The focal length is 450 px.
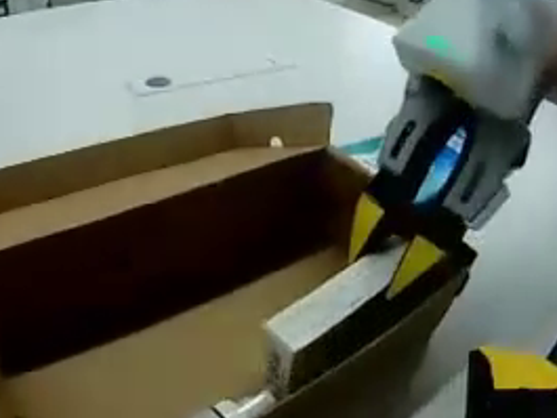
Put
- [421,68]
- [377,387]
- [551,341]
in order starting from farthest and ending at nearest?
[551,341]
[377,387]
[421,68]

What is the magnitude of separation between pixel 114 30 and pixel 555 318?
0.885 meters

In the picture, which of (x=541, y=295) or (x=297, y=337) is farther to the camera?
(x=541, y=295)

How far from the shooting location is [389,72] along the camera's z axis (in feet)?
2.507

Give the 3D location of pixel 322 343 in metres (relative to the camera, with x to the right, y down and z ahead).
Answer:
(0.028, 0.081, 0.257)

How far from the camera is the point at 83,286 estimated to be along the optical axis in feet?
0.886

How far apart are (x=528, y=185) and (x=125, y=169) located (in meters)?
0.491

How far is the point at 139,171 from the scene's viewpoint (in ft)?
1.371

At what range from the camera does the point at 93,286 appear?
0.276 meters

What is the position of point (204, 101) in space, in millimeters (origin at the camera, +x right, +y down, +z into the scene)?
(-100, -146, 589)

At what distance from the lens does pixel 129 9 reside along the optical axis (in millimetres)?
941

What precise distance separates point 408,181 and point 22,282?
251 mm

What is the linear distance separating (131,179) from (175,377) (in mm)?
198

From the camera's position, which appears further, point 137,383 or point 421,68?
point 137,383

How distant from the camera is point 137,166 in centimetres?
41.6

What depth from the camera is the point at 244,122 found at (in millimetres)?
456

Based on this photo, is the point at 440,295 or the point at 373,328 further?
the point at 373,328

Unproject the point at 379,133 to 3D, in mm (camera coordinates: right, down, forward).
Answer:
(136, -97, 576)

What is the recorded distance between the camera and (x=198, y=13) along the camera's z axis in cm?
94.1

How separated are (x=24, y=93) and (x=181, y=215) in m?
0.437

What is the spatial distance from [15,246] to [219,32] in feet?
2.366

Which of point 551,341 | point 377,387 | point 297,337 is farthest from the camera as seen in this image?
point 551,341

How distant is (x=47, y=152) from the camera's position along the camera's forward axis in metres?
0.452
